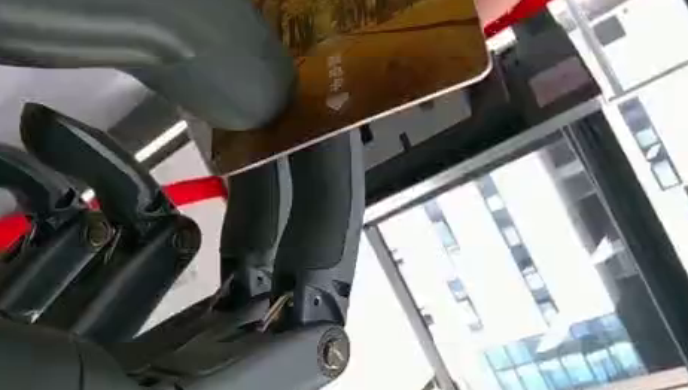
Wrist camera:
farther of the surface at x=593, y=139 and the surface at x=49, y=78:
surface at x=593, y=139
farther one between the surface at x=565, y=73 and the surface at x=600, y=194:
surface at x=600, y=194
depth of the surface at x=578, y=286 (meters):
3.81
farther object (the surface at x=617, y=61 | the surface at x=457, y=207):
surface at x=457, y=207
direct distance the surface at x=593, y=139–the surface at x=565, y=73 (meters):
2.51
